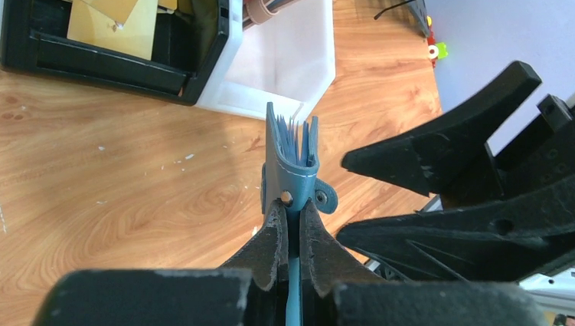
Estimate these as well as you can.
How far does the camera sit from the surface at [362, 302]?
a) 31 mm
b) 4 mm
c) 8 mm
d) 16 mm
a)

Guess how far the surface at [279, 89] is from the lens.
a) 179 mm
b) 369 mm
b)

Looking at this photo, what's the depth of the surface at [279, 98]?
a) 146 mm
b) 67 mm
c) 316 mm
c)

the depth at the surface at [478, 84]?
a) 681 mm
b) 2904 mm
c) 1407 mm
a)

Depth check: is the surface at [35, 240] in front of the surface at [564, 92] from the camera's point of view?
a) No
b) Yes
b)

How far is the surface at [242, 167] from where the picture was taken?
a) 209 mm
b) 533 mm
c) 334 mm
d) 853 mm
c)

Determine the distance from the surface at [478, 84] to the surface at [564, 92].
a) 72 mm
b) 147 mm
b)

